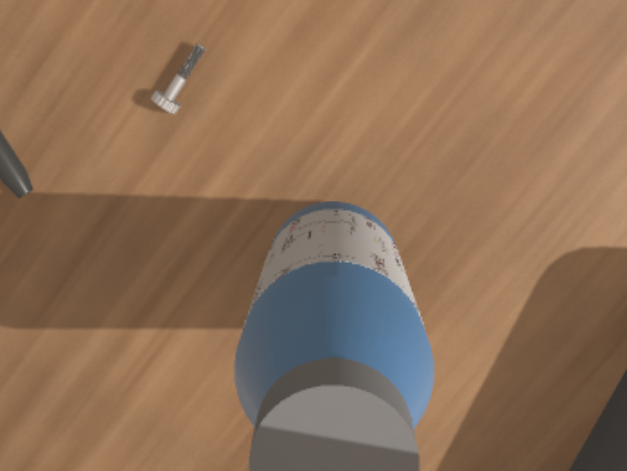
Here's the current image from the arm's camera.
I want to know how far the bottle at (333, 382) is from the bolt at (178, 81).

about 15.0 centimetres

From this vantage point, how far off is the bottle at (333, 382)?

about 14.1 centimetres

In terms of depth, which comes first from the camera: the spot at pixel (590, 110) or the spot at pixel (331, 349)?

the spot at pixel (331, 349)

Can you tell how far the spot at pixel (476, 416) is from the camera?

about 29.0 centimetres

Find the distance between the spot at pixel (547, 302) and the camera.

about 28.1 centimetres

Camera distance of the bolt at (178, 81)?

about 26.1 centimetres

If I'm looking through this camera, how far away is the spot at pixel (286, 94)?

about 26.8 centimetres

